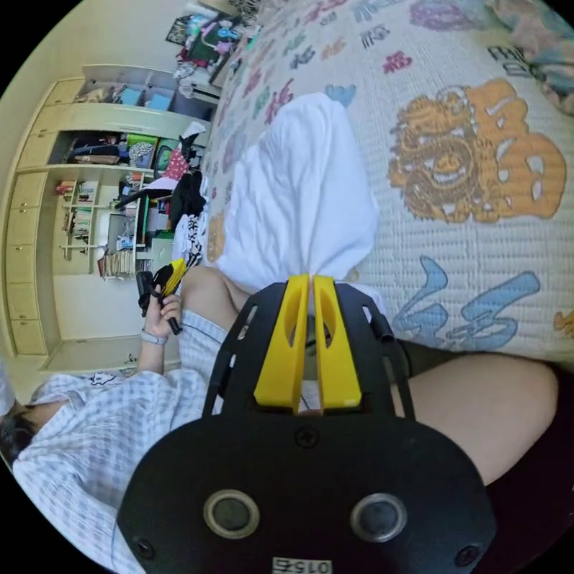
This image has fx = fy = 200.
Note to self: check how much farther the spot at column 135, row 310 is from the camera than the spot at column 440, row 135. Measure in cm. My estimate is 223.7 cm.
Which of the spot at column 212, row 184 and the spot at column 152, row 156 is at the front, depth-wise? That's the spot at column 212, row 184.
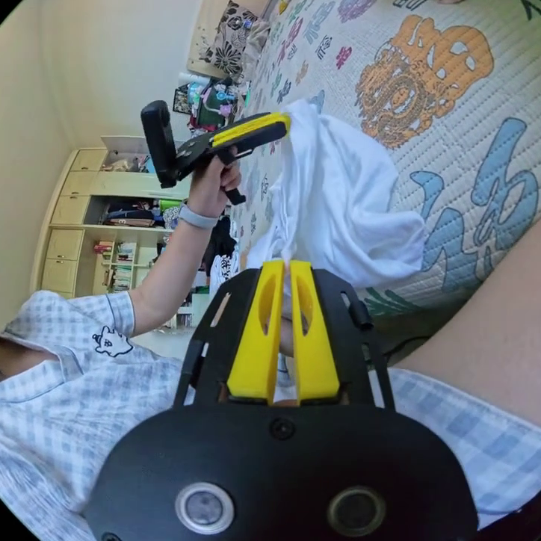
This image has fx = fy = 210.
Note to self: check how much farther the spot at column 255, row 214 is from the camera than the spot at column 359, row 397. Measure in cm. My estimate is 58.7 cm.
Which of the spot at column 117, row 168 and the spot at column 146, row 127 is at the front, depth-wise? That's the spot at column 146, row 127.
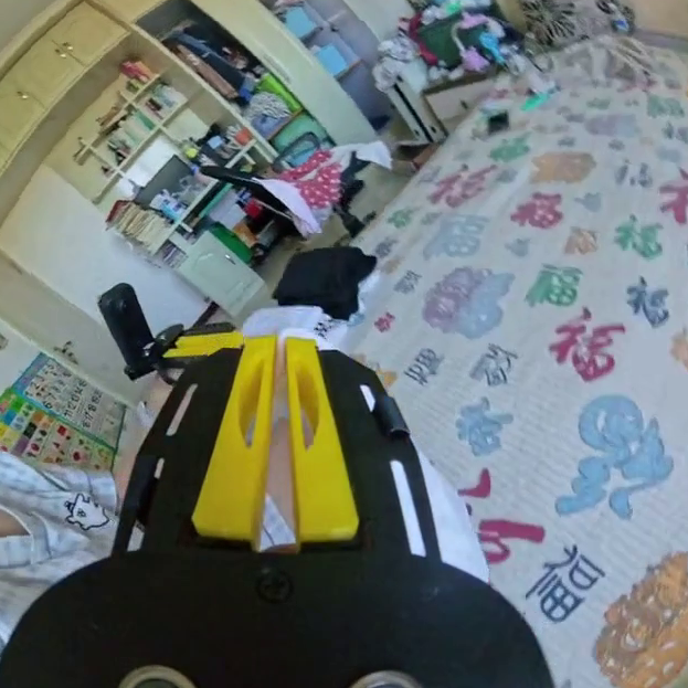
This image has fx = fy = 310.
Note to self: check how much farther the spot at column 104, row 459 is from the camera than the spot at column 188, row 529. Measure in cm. My estimate is 112.4 cm.
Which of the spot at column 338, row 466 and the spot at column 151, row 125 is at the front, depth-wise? That's the spot at column 338, row 466.
